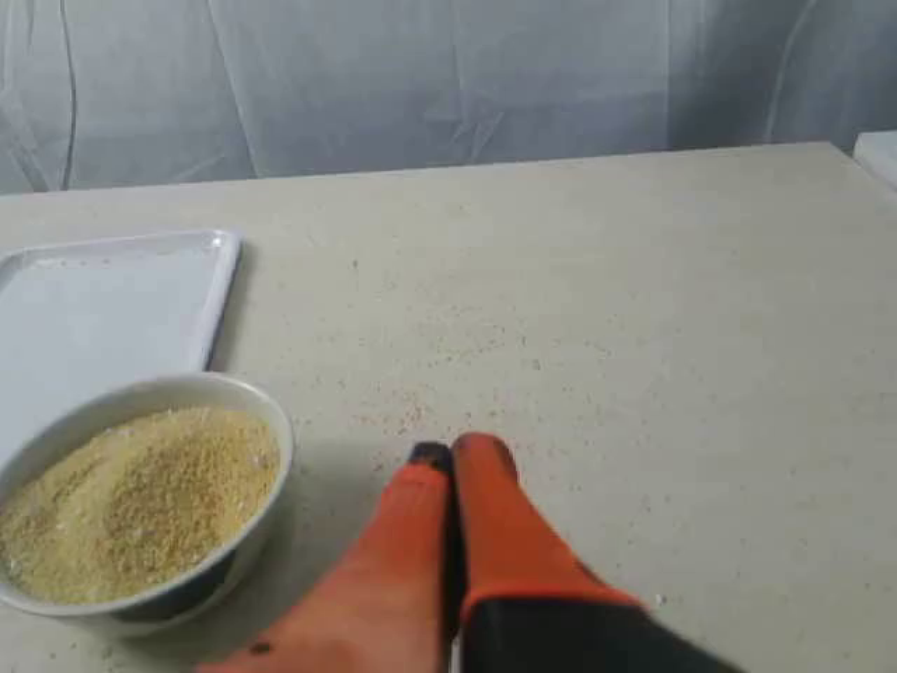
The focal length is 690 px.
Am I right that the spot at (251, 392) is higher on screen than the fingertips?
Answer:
yes
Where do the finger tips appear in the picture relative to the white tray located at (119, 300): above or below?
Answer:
below
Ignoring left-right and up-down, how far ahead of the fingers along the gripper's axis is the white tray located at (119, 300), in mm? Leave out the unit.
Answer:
372
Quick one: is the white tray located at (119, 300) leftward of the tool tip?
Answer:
yes
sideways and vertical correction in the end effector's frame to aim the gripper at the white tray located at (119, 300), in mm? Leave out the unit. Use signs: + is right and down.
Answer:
[-232, 96]
